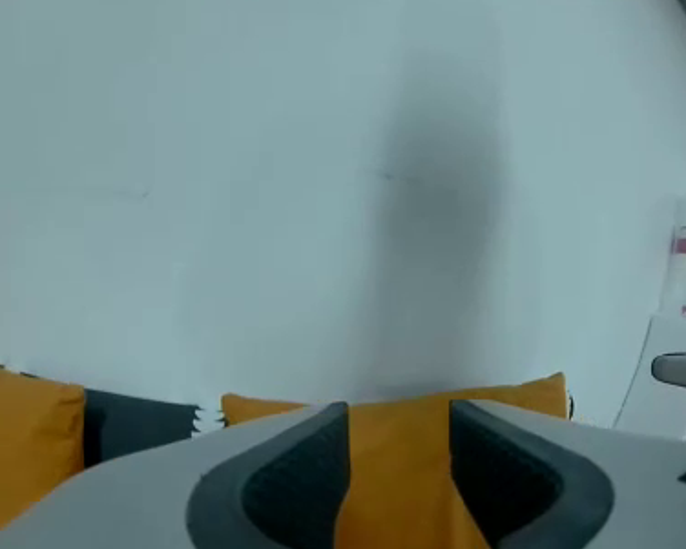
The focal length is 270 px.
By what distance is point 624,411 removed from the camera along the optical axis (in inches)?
23.61

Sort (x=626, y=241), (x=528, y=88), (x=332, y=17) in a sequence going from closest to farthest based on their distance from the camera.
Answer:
(x=332, y=17), (x=528, y=88), (x=626, y=241)

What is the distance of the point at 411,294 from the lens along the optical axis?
16.16 inches

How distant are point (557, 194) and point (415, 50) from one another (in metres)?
0.381

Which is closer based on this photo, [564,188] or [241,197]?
[241,197]

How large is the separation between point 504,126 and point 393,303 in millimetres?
363

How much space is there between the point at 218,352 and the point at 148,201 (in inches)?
8.64

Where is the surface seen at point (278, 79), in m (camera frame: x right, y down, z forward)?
(-0.096, -0.257, 0.326)

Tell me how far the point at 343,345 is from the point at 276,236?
18.3 cm

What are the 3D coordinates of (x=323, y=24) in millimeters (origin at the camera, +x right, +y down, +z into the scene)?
(-44, -355, 318)

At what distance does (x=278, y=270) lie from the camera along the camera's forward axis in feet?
1.220

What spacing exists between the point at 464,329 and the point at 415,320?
0.100 metres

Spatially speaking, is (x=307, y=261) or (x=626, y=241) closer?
(x=307, y=261)

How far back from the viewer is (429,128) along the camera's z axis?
1.211 ft

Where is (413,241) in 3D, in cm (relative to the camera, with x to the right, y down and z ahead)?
(10.3, -4.9, 39.7)

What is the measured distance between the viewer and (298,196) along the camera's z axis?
1.180 ft

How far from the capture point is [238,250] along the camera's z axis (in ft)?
1.178

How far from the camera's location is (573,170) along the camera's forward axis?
0.428 meters

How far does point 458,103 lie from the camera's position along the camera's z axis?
368 millimetres

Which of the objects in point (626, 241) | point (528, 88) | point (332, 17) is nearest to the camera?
point (332, 17)

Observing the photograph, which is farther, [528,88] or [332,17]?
[528,88]

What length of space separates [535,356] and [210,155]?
68.2cm

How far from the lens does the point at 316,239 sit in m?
0.373
